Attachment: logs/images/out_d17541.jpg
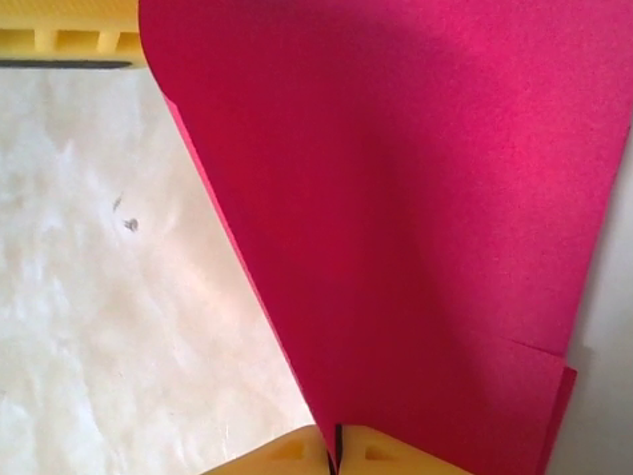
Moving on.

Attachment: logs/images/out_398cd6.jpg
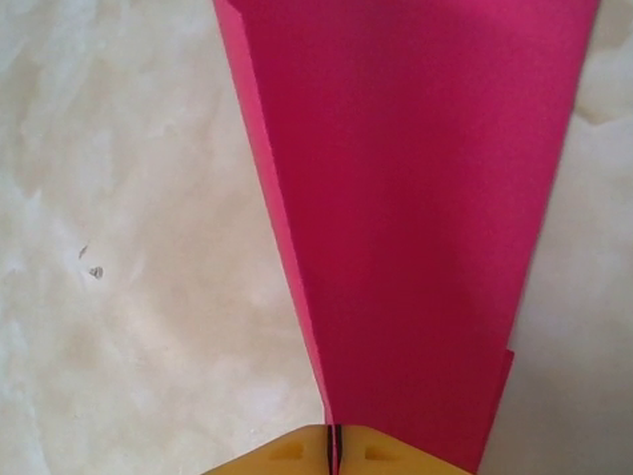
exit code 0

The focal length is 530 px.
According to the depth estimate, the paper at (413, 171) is 10.8 centimeters from the camera.
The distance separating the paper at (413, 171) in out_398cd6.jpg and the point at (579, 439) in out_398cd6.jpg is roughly 5.8 centimeters.
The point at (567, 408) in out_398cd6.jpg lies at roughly 8.8 centimeters from the camera.
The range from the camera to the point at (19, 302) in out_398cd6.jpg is 17.1 centimeters.
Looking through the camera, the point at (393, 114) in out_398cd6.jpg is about 11.2 centimeters away.
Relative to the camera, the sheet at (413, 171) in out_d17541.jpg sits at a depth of 9.2 centimeters.
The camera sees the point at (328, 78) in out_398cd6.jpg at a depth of 11.9 centimeters.
